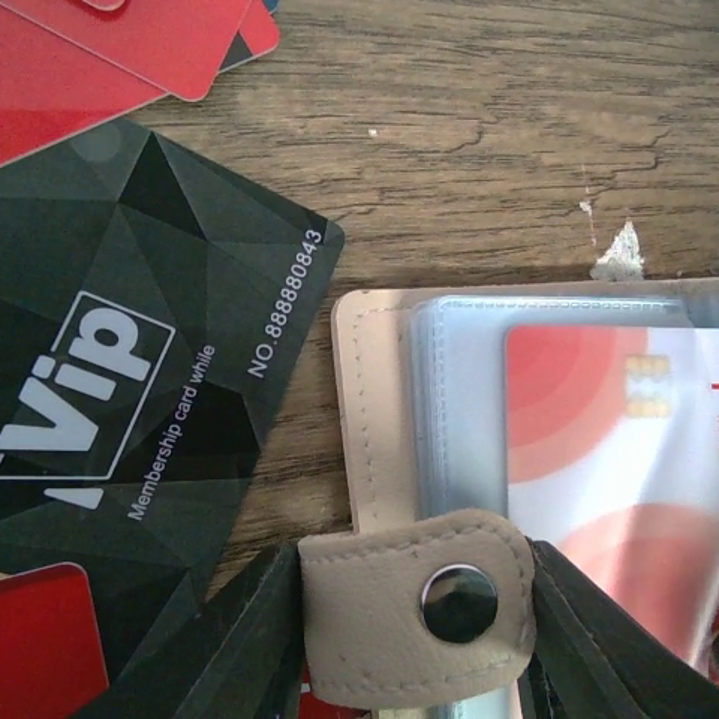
<question>To shift a digital zoom from framing the white-and-red plastic card near [641, 450] to framing the black plastic VIP card near [101, 390], which horizontal direction must the view pan in the image, right or left?
Options: left | right</question>
<answer>left</answer>
<question>Suppose a robot must pull the black plastic VIP card near [101, 390], not push it, so it ends up further off-centre in the image. Which side of the black plastic VIP card near [101, 390] should the gripper hold, left or right?
Options: left | right</question>
<answer>left</answer>
